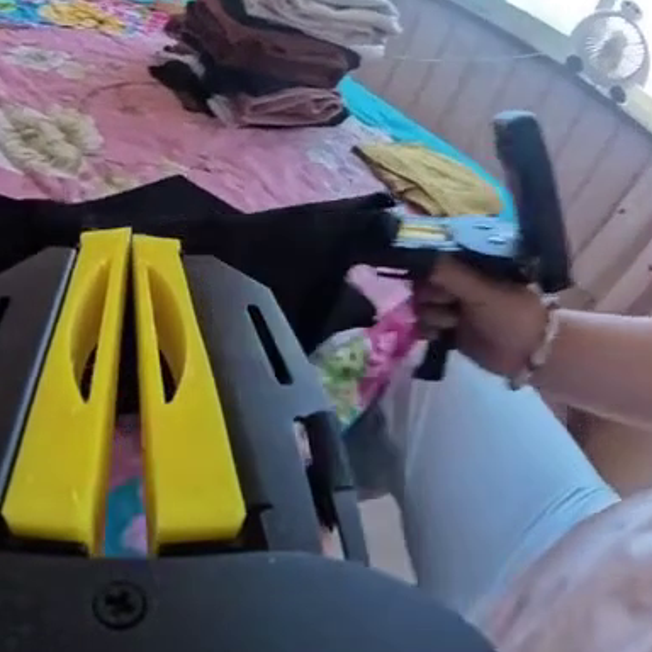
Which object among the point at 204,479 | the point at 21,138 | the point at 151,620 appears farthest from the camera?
the point at 21,138

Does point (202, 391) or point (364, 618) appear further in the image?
point (202, 391)

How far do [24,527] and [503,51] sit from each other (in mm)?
1984

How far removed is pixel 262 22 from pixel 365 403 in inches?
24.81

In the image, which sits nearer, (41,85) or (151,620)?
(151,620)

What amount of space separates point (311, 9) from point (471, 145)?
1.275 metres

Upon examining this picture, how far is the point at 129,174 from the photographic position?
0.583 m

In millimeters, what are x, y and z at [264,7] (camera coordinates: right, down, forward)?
(-70, -528, 691)

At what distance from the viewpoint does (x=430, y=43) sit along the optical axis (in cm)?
170.7

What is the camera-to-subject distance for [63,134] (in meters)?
0.570

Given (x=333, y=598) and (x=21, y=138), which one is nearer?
(x=333, y=598)

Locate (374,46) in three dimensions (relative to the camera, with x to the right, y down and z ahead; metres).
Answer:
(0.139, -0.571, 0.924)

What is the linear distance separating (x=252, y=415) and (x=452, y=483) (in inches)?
19.16

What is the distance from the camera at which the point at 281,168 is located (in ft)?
2.569

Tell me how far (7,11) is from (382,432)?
3.831 ft

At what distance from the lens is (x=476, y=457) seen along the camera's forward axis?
52.3 cm

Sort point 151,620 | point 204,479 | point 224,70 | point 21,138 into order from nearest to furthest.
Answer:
1. point 151,620
2. point 204,479
3. point 21,138
4. point 224,70

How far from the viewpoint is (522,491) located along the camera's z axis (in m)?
0.472

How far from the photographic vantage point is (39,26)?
77.2 centimetres

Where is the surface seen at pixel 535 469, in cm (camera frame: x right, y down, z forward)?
(22.4, 14.9, 48.9)

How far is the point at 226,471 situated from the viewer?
72mm

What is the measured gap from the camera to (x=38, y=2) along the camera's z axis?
2.811 feet

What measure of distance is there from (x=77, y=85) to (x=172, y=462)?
83.4 centimetres
